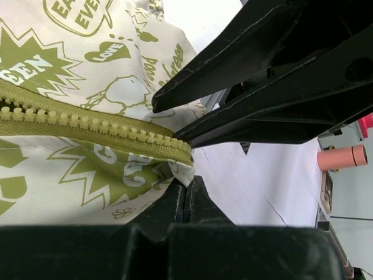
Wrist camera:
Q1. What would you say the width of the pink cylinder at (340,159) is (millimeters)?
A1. 60 millimeters

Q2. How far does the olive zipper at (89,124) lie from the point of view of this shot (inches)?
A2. 4 inches

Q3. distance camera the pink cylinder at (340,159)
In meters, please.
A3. 0.80 meters

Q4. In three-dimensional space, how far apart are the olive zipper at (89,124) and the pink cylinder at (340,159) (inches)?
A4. 33 inches

